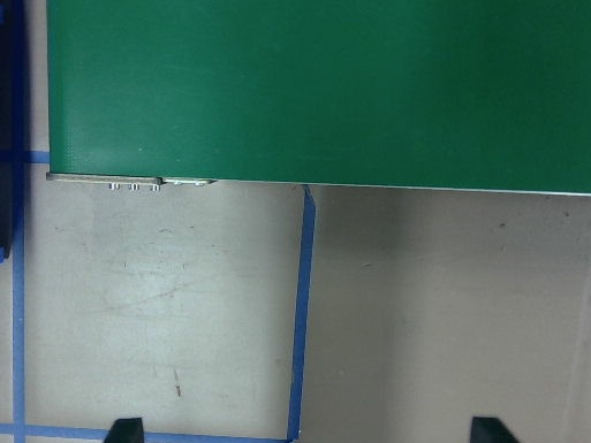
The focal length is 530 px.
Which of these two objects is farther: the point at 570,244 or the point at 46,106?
the point at 570,244

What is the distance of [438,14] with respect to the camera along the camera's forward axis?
360 millimetres

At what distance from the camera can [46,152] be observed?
427mm

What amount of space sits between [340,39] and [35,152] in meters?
0.258

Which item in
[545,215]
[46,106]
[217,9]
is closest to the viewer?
[217,9]

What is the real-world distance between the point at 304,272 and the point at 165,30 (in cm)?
21.6

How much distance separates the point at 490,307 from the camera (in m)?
0.461

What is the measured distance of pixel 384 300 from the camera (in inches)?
17.94

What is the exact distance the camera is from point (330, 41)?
35.9 centimetres

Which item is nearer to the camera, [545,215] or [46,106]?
[46,106]

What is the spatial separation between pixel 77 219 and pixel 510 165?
33.5 centimetres

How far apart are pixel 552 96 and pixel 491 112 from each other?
42mm

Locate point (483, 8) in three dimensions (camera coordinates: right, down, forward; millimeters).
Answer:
(123, -140, 361)

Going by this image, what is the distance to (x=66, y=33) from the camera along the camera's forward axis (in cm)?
35.0

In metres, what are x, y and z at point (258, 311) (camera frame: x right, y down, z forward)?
(-0.031, 0.077, 0.452)

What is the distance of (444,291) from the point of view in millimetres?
457

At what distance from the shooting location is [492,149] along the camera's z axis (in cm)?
37.2

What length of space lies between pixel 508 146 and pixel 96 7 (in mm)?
291

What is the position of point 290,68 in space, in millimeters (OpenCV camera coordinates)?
(-3, -102, 359)

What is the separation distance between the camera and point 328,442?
469mm

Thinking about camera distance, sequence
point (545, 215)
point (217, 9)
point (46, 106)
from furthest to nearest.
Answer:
1. point (545, 215)
2. point (46, 106)
3. point (217, 9)

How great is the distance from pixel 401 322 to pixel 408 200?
0.104 m

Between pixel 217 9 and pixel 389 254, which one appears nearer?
pixel 217 9
